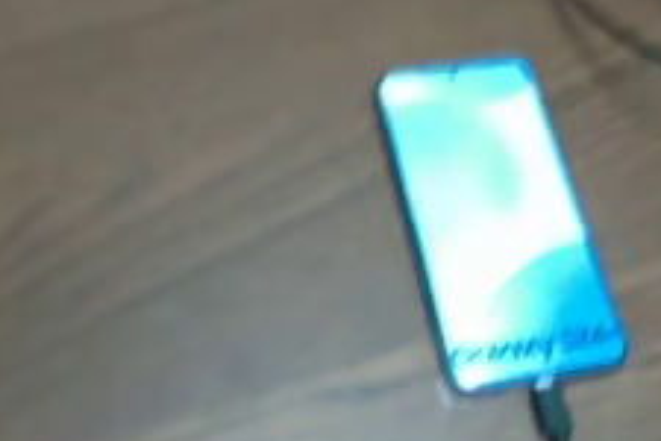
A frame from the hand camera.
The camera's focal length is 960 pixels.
* **the phone width (real):** 3.0 inches.
